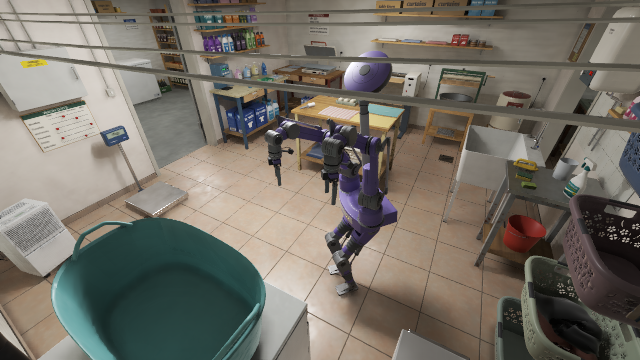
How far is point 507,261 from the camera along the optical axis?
239.8cm

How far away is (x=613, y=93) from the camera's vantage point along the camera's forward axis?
75.29 inches

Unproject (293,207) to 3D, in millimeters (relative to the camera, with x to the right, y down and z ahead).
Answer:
(-303, 314, 3023)

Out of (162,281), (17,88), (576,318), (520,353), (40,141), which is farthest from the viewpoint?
(40,141)

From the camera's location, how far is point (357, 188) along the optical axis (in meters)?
1.881

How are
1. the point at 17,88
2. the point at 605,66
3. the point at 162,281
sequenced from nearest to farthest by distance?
the point at 605,66 < the point at 162,281 < the point at 17,88

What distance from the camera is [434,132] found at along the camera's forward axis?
430.1 centimetres

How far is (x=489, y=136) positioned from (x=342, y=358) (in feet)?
8.281

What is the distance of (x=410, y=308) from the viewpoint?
2036 millimetres

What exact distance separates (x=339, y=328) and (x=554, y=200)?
1.708 m

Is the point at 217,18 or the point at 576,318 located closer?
the point at 576,318

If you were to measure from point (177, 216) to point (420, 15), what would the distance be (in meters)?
4.100

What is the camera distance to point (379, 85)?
49.35 inches

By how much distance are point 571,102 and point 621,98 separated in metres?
1.450

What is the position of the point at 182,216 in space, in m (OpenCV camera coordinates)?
(-1.508, 0.400, 2.901)

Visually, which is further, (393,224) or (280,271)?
(393,224)

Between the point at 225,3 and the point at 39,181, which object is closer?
the point at 39,181

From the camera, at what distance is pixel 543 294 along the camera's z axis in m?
1.646

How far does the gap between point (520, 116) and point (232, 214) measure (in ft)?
9.918

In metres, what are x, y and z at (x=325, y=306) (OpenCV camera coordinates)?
(0.043, 0.980, 2.050)

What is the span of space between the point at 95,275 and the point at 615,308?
73.01 inches

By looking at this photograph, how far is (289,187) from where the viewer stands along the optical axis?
334.3 cm

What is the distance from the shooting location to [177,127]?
193.31 inches
